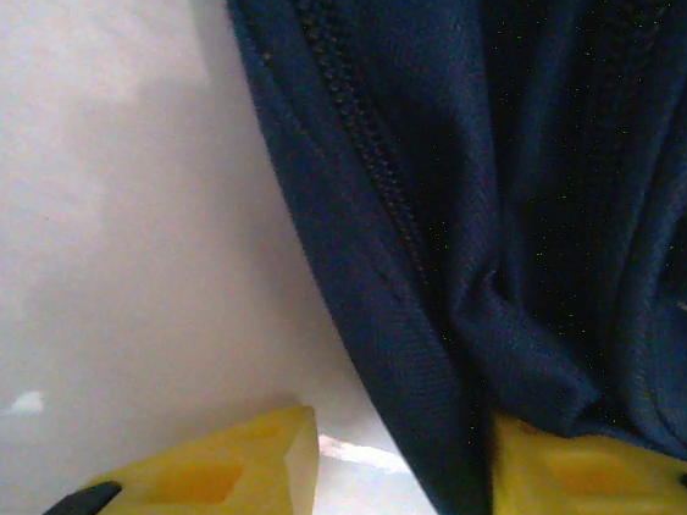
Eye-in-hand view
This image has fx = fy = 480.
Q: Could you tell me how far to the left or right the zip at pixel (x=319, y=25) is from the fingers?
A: left by 1.2 cm
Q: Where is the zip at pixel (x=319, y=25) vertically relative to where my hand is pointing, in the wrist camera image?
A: up by 7.1 cm
